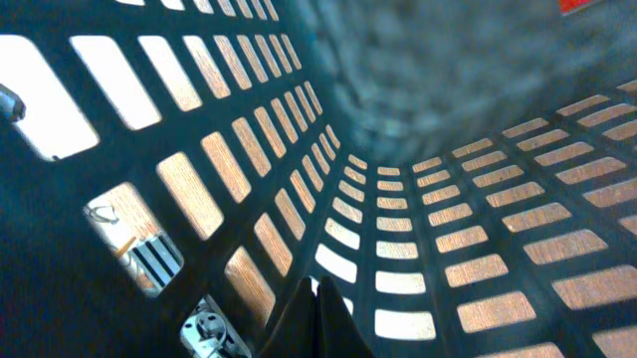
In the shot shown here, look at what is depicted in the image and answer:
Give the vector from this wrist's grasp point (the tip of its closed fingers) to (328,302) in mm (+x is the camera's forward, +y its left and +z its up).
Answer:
(-18, -3, 4)

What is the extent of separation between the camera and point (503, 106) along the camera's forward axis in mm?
262

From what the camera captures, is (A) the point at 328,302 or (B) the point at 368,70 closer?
(A) the point at 328,302

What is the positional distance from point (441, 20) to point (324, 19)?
0.09 meters

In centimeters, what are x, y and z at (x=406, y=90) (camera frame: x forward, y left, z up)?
(27.9, -7.5, 7.7)

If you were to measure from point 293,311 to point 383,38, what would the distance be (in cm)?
25.0

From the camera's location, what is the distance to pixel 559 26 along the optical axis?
242mm

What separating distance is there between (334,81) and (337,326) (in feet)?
0.81

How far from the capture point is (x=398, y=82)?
278 mm

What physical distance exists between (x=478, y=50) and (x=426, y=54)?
0.04m

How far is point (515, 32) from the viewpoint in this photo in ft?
0.82

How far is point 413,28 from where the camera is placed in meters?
0.26

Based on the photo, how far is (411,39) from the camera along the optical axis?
10.42 inches

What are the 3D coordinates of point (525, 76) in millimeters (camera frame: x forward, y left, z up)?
(256, -164, 83)

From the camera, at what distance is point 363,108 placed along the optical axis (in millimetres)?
290

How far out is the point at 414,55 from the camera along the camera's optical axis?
0.27 m

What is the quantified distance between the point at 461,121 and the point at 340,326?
250 millimetres

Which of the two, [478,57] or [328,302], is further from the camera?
[478,57]

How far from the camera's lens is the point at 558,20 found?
240 mm

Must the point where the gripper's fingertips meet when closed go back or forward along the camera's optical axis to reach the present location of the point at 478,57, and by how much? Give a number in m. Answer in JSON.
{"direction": "forward", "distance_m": 0.166}

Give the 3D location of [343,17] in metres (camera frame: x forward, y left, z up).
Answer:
(0.263, -0.020, 0.133)

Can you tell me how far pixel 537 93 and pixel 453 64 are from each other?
0.07m

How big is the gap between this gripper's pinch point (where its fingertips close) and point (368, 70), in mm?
226
